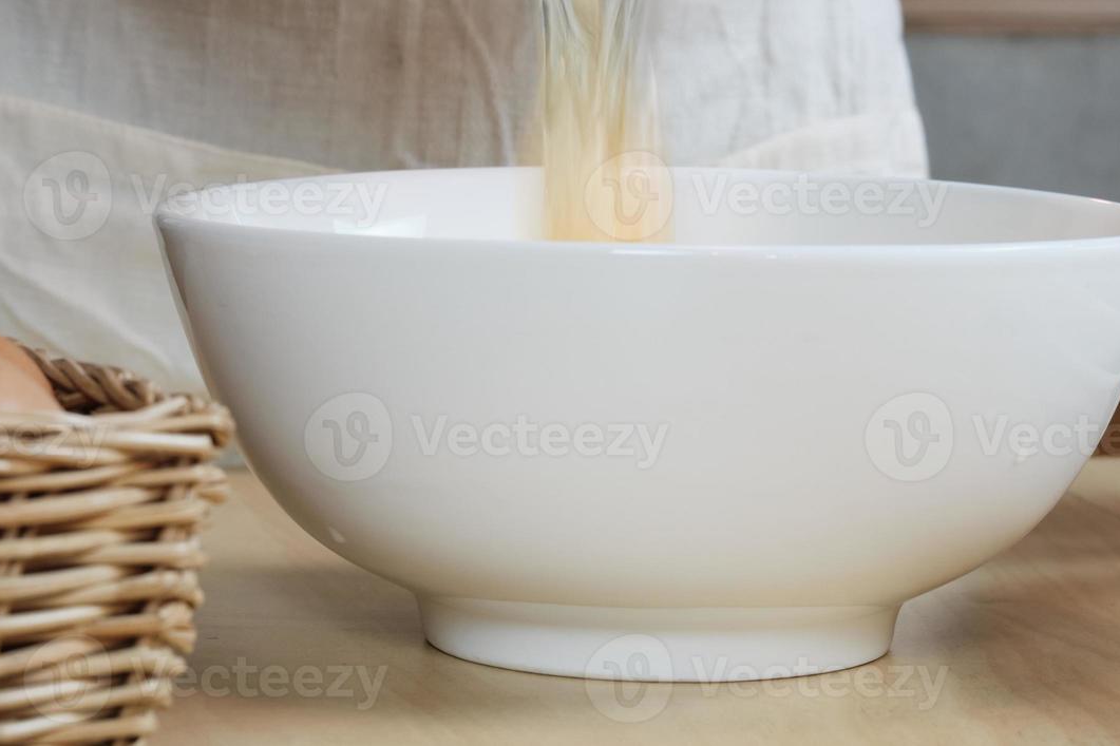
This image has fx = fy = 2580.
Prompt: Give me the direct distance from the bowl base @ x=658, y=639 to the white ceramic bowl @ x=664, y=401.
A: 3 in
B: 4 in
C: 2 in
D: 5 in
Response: A

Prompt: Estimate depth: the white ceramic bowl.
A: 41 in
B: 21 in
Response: B

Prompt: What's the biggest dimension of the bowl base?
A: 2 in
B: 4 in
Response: B

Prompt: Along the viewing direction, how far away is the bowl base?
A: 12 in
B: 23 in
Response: B

